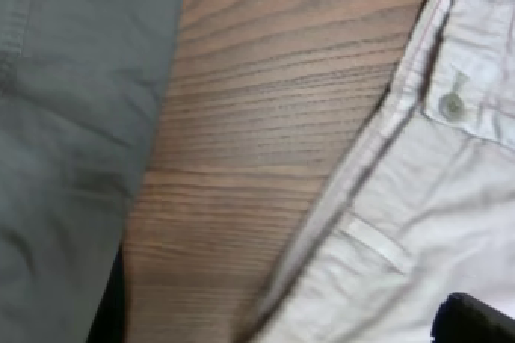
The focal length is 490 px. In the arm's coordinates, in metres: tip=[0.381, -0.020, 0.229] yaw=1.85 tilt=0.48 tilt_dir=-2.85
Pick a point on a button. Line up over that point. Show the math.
Button: pixel (449, 105)
Spot straight below the gripper: (213, 196)
Error right in the image: about 0.159 m
Error up in the image: about 0.062 m
Image right, in the arm's axes = (cos(yaw), sin(yaw)) = (cos(1.85), sin(1.85)) = (-0.276, 0.961)
Image up, in the arm's axes = (-sin(yaw), cos(yaw)) = (-0.961, -0.276)
Move = error right * image right + error up * image up = 0.159 * (-0.276, 0.961) + 0.062 * (-0.961, -0.276) = (-0.103, 0.136) m
Target = tip + move = (0.381, -0.020) + (-0.103, 0.136) = (0.278, 0.116) m
Length of the move = sqrt((-0.103)^2 + 0.136^2) = 0.171 m
Lined up already (within 0.02 m)? 0.171 >= 0.02, so no
